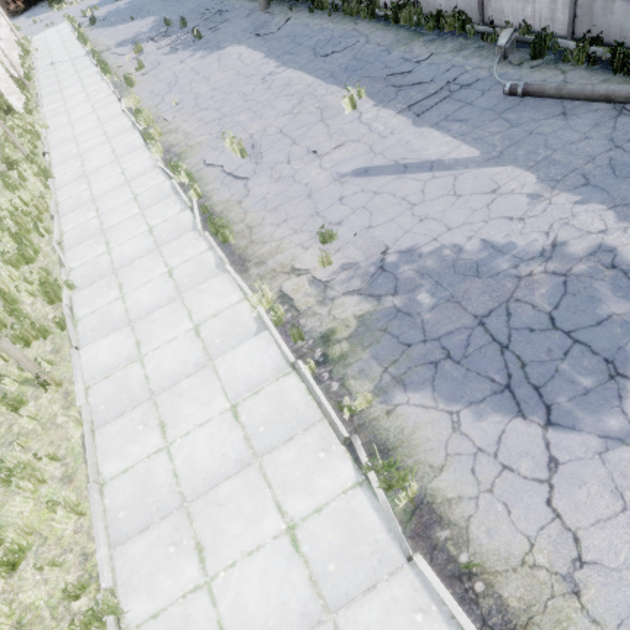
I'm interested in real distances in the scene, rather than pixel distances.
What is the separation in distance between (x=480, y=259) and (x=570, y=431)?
9.93 ft

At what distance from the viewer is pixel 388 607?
13.5ft

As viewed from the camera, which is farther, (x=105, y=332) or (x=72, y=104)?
(x=72, y=104)

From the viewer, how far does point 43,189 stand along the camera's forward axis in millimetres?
14540

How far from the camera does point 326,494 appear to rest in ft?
16.7

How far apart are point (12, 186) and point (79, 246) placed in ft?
18.7

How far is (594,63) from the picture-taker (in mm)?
9939

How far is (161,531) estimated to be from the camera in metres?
5.39

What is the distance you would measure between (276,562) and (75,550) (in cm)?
265

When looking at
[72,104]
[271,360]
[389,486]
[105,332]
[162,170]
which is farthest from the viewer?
[72,104]

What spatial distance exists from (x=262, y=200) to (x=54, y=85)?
20226 mm

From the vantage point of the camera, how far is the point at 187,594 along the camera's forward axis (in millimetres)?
4772

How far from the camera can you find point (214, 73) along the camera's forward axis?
17.7 m

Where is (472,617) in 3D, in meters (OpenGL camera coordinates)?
(1.39, -2.67, -3.87)

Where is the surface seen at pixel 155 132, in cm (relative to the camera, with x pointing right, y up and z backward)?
(-470, 536, -1455)

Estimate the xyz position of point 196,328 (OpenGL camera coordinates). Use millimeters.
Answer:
(-1952, -250, -7847)

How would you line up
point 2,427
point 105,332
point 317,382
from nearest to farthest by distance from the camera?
point 317,382 → point 2,427 → point 105,332

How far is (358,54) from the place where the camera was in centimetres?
1460

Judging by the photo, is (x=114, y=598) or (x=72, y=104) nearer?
(x=114, y=598)

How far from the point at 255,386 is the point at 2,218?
11119 millimetres

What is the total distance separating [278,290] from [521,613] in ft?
18.4

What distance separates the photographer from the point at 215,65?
725 inches

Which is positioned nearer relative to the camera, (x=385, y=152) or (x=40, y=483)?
(x=40, y=483)
